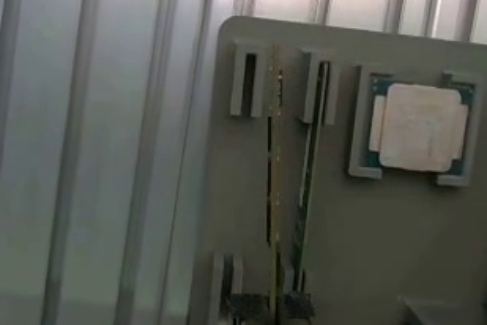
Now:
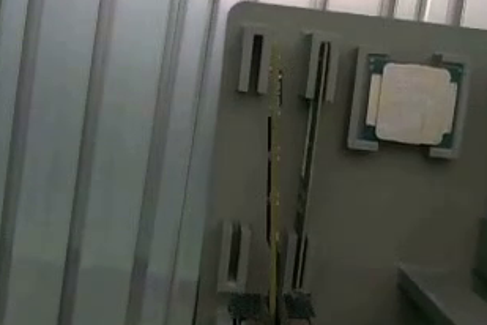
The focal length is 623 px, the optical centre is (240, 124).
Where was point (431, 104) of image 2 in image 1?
[439, 128]
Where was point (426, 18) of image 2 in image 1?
[434, 33]
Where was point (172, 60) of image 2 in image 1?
[159, 79]
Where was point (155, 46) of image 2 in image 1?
[140, 64]
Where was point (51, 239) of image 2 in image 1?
[28, 272]
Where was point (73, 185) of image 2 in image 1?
[52, 214]
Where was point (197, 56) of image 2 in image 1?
[186, 74]
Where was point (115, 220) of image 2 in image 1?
[98, 251]
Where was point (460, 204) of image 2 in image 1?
[471, 234]
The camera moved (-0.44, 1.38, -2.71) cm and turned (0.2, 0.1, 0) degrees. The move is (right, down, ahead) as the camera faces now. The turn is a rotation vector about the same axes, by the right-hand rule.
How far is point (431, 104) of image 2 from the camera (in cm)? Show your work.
Match in image 1: (439, 128)
Lens distortion: small
Without the rotation = (439, 128) rotated by (-0.2, -0.1, 0) degrees = (438, 130)
Disparity in y = 130 - 104 = 26 px
Pixels from centre = 130 - 124 = 6 px
Depth = (focal length · move down - pixels from centre · move ahead) / disparity = (623 · 1.38 - 6 · (-2.71)) / 26 = (859.74 - (-16.26)) / 26 = 876 / 26 = 33.7 cm
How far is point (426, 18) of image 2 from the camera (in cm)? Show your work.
Match in image 1: (434, 33)
Lens distortion: small
Without the rotation = (434, 33) rotated by (-0.2, -0.1, 0) degrees = (433, 35)
Disparity in y = 35 - 18 = 17 px
Pixels from centre = 35 - 124 = -89 px
Depth = (focal length · move down - pixels from centre · move ahead) / disparity = (623 · 1.38 - (-89) · (-2.71)) / 17 = (859.74 - 241.19) / 17 = 618.55 / 17 = 36.4 cm
